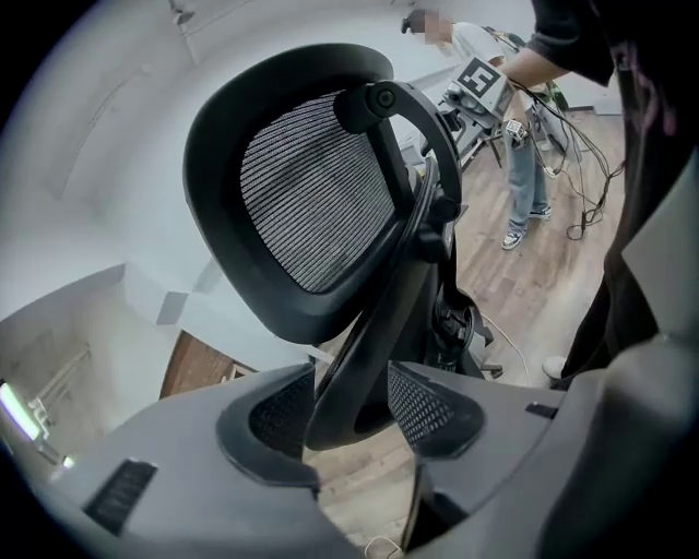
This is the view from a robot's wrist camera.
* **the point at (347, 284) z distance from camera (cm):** 13
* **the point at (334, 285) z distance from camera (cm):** 13
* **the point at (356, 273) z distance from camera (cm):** 13
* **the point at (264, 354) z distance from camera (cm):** 157
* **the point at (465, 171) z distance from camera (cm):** 191
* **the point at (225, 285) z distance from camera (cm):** 136
